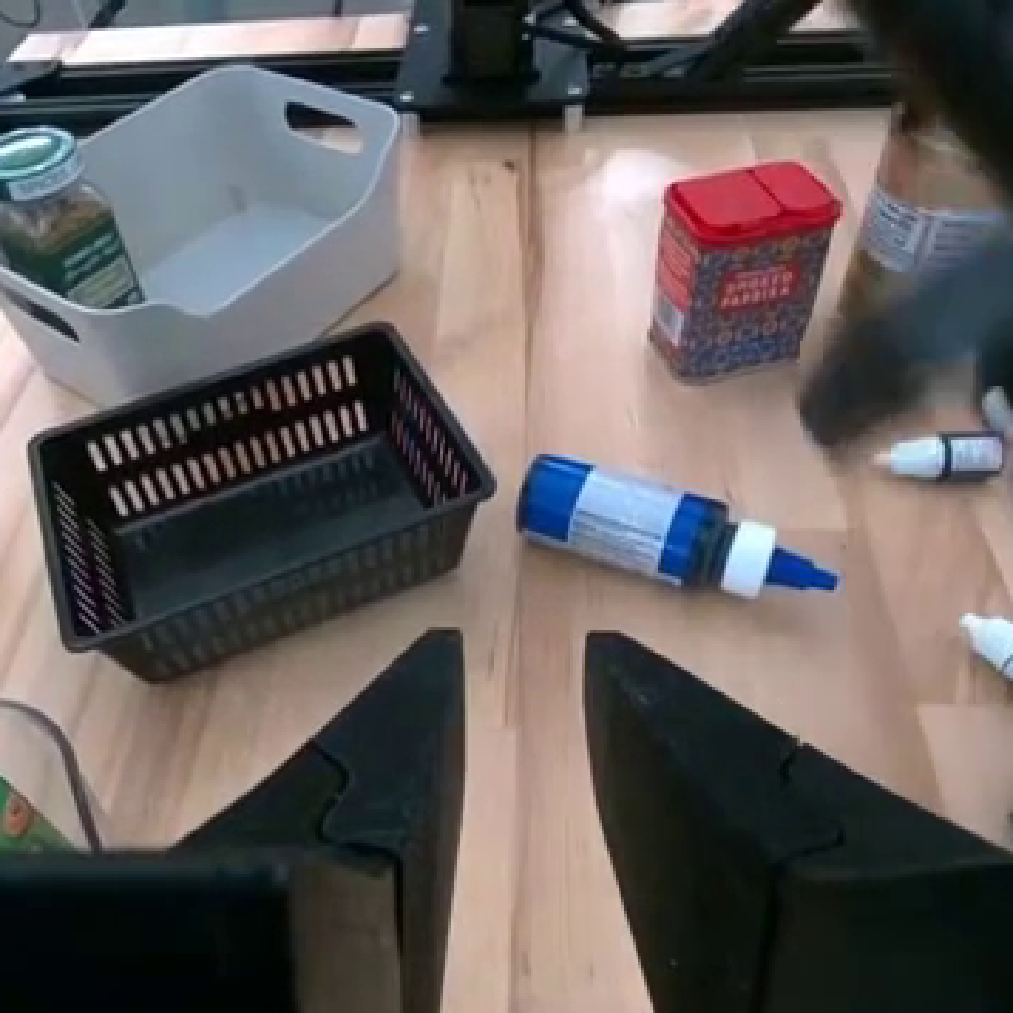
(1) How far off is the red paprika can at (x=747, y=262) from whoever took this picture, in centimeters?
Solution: 39.1 cm from the camera.
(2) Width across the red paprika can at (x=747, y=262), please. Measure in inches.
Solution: Somewhere near 2.9 in.
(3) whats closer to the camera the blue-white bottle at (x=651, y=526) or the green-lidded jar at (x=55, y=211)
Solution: The blue-white bottle is closest.
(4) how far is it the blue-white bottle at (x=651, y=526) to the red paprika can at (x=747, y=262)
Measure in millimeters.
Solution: Around 133 mm.
